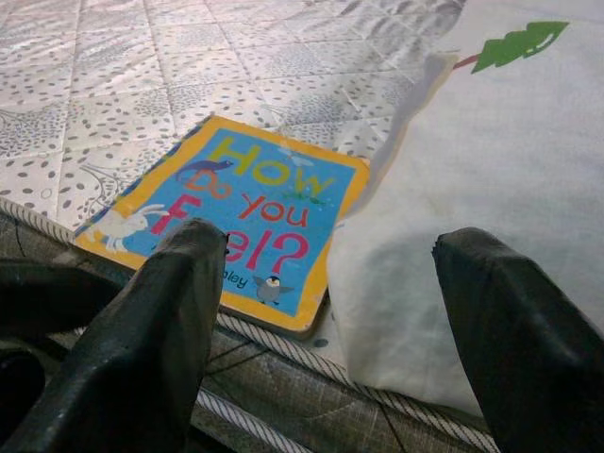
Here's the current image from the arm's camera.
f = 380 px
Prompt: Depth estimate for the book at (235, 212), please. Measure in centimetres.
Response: 29.4 cm

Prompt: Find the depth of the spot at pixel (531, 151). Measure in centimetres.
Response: 16.2 cm

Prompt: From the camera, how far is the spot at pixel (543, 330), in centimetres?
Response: 6.1 cm

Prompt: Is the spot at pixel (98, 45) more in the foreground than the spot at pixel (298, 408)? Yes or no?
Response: no

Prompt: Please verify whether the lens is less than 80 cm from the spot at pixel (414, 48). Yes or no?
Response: yes

